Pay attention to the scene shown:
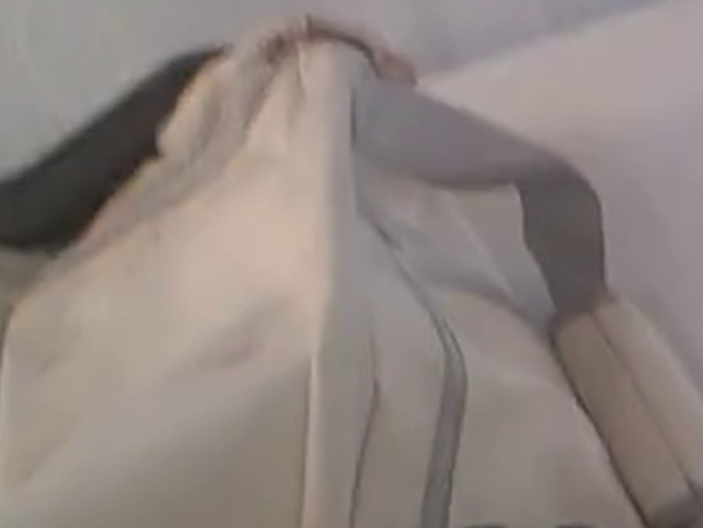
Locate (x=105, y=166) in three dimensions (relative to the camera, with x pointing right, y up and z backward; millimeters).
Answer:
(-98, 39, -526)

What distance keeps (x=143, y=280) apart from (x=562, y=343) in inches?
6.16

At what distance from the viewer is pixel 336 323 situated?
1.189 ft

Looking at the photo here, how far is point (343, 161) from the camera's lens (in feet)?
1.36

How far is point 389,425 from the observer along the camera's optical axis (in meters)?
0.36

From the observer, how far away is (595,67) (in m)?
0.68

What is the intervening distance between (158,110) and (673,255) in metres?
0.22

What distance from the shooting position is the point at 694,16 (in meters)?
0.69

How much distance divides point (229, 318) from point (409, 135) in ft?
0.32

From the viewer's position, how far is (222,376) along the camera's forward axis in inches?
14.19

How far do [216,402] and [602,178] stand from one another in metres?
0.31

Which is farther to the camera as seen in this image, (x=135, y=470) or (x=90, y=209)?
(x=90, y=209)

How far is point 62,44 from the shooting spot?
0.80 meters

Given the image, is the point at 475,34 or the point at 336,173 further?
the point at 475,34

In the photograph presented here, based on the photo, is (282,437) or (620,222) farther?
(620,222)

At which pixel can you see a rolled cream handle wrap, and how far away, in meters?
(653, 435), 0.422 meters

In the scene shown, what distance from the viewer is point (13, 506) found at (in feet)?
1.10

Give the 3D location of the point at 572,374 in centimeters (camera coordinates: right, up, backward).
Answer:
(8.2, -4.1, -45.7)
